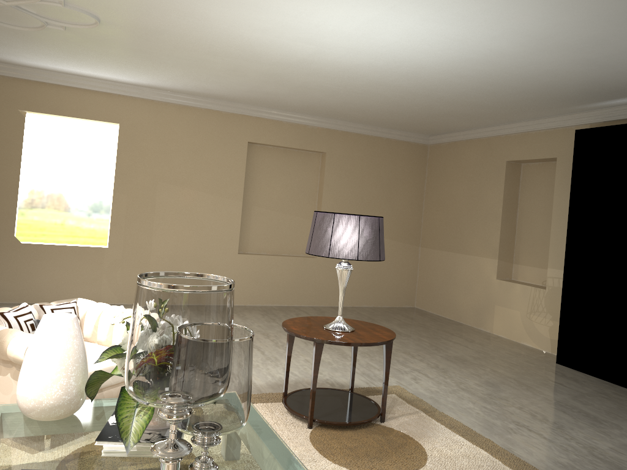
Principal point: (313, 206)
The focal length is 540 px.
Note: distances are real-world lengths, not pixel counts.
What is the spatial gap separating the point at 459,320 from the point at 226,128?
362 centimetres

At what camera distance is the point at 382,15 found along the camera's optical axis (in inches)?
126

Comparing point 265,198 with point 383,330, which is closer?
point 383,330

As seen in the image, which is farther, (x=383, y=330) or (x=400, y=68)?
(x=400, y=68)

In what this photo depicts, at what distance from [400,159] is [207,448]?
19.9ft

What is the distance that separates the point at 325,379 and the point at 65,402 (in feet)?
7.15

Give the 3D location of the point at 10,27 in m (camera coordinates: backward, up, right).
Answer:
(-4.04, 1.33, -2.26)

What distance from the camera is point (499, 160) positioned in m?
6.20

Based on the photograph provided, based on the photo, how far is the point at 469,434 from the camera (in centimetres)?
305

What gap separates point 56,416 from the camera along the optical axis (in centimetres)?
200

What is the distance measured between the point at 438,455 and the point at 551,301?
3163 mm

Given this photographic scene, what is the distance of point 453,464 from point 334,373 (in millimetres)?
1472

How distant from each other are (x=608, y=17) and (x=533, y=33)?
43cm

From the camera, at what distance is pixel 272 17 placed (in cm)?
339

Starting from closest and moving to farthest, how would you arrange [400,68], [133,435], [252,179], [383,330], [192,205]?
[133,435]
[383,330]
[400,68]
[192,205]
[252,179]

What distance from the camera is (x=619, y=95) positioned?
4489 millimetres

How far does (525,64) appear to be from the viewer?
3874 millimetres

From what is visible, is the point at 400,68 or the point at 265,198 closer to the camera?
the point at 400,68

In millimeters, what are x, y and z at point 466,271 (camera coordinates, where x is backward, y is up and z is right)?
(-6554, -792, 1847)

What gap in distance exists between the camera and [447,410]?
3445 millimetres

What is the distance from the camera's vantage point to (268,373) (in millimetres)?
3896

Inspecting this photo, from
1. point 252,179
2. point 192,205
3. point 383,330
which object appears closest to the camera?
point 383,330

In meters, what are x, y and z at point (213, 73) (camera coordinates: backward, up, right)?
(-4.99, 1.22, -0.92)
